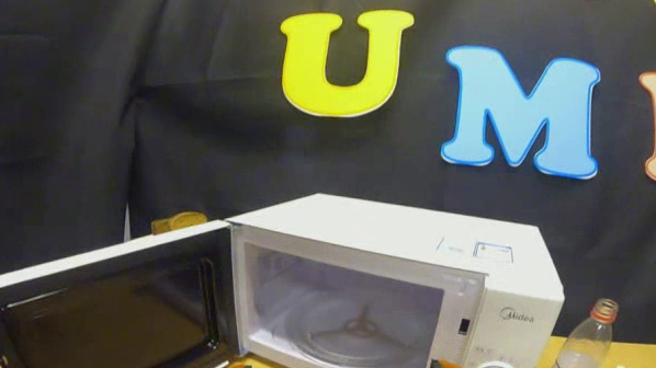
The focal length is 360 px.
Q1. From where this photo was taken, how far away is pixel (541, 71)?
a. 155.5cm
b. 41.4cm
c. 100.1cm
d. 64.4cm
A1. d. 64.4cm

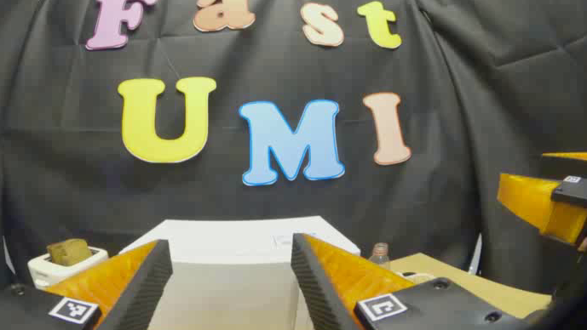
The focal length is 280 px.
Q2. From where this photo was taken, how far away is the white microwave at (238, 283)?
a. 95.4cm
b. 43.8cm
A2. b. 43.8cm

